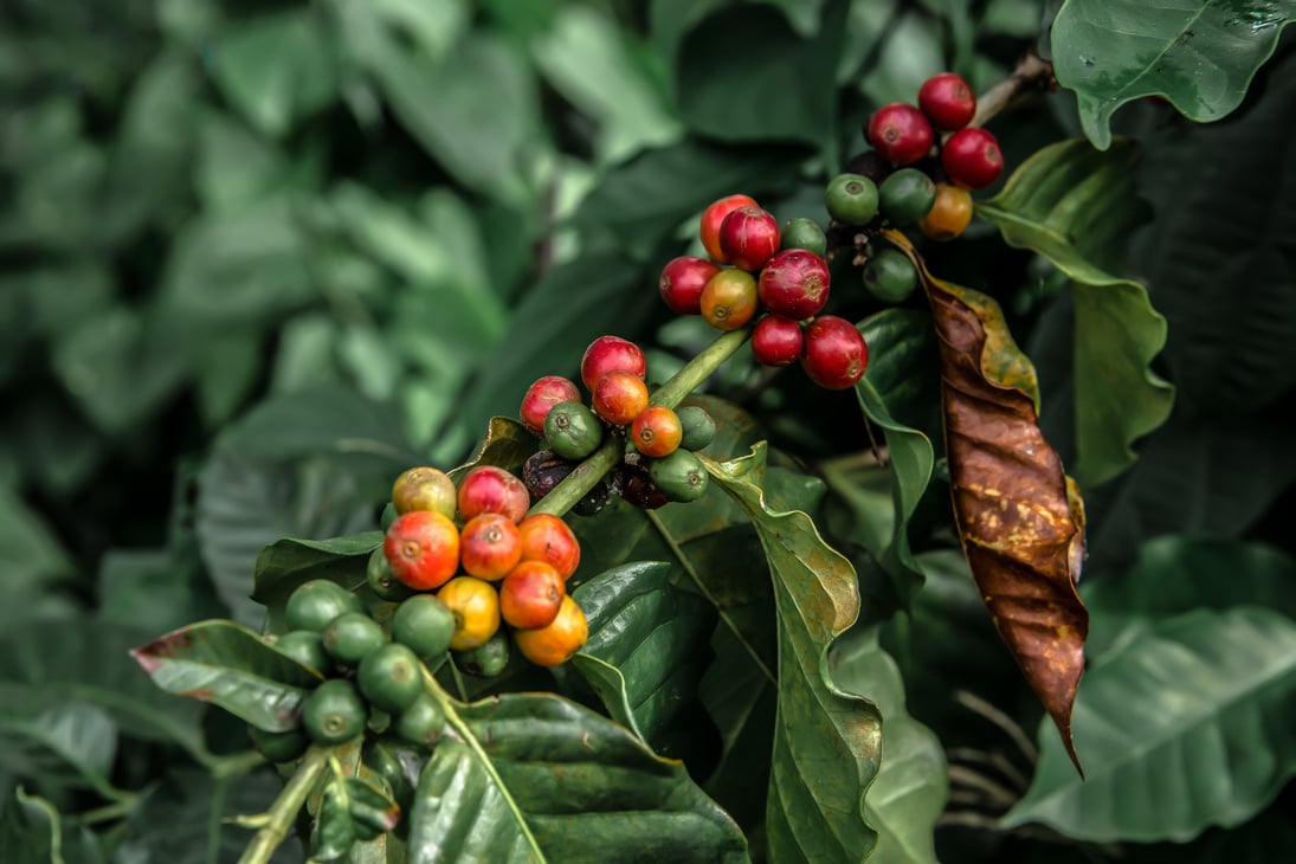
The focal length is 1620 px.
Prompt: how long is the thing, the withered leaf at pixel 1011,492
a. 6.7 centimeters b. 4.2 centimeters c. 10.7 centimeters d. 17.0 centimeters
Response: c. 10.7 centimeters

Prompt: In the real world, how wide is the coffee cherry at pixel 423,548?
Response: 1.3 centimeters

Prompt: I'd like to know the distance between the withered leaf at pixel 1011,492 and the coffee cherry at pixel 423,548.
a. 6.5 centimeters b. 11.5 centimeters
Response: b. 11.5 centimeters

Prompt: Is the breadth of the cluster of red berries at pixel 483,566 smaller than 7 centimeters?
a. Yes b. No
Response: a. Yes

